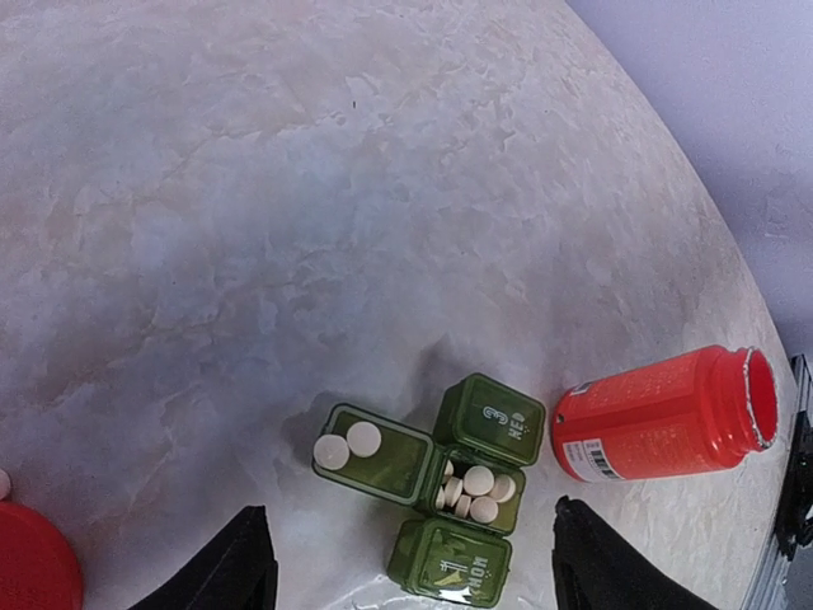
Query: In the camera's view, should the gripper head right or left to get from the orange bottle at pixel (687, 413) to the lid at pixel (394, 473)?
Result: Left
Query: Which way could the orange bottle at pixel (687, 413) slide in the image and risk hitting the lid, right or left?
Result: Left
